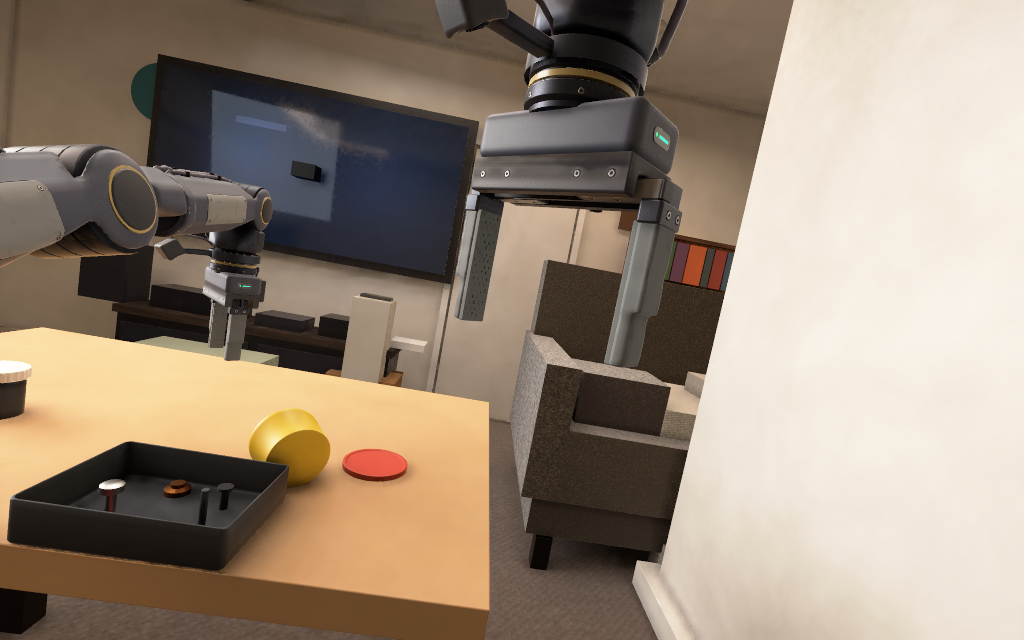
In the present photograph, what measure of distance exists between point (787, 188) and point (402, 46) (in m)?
2.95

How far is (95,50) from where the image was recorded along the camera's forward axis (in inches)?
127.50

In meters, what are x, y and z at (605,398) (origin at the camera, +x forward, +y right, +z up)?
(1.942, 0.394, -0.331)

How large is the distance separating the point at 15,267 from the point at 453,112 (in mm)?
3399

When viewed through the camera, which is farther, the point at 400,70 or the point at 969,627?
the point at 400,70

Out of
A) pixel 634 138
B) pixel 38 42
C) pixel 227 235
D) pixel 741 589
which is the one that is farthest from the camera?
pixel 38 42

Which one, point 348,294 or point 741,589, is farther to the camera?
point 348,294

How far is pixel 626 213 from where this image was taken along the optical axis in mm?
3520

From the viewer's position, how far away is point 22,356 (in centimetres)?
99.0

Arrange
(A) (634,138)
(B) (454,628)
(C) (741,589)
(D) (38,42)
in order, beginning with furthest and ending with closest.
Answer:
(D) (38,42) > (C) (741,589) > (B) (454,628) > (A) (634,138)

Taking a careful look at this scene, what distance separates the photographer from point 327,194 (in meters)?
3.33

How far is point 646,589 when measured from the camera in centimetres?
178.0

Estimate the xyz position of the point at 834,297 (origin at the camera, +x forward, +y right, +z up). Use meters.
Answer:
(1.189, 0.832, 0.058)

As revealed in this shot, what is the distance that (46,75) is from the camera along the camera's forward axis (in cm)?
324.0

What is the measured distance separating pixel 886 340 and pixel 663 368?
1.69 m

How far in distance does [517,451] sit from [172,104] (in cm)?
335.8

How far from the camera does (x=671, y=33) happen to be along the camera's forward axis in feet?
0.88

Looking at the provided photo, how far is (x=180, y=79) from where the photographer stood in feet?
10.48

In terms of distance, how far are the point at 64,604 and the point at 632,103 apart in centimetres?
196.9

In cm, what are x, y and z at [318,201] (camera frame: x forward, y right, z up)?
(333.1, -139.8, 85.6)

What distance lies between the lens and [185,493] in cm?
60.4

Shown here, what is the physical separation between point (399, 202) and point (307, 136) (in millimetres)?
781
